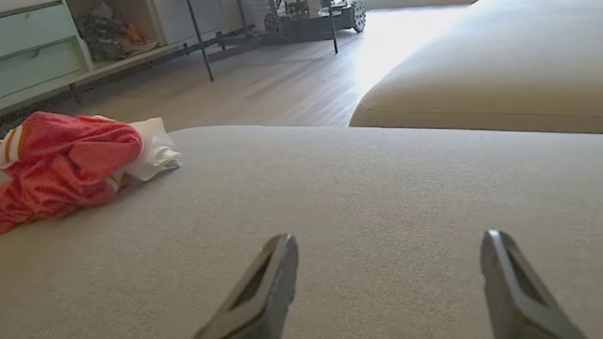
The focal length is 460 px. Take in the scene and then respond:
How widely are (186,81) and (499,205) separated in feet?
8.31

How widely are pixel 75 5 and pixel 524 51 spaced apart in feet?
8.36

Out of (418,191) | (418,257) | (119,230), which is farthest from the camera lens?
(119,230)

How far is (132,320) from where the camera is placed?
0.31 metres

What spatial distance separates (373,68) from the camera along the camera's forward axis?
230.5cm

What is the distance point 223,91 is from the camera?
2.39m

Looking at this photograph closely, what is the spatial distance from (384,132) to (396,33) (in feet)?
8.73

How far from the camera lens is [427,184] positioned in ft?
1.20

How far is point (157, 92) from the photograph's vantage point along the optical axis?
2552mm

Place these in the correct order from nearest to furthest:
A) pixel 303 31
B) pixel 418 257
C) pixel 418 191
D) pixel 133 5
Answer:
1. pixel 418 257
2. pixel 418 191
3. pixel 133 5
4. pixel 303 31

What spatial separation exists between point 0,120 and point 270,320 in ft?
9.12

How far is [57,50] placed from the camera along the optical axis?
2310mm

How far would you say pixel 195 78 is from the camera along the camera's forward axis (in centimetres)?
268.9

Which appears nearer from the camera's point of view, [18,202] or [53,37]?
[18,202]

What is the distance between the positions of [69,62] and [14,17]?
0.30 meters

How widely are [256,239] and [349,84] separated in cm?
185.4

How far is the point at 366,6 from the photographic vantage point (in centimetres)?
406.9

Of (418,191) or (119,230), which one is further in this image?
(119,230)

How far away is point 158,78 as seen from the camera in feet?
9.45

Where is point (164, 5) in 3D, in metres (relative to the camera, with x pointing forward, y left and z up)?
(2.747, 0.736, 0.898)

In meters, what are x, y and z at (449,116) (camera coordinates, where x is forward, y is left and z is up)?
(0.666, -0.221, 0.081)

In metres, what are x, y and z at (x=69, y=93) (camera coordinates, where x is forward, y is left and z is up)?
(2.732, 1.229, 0.403)
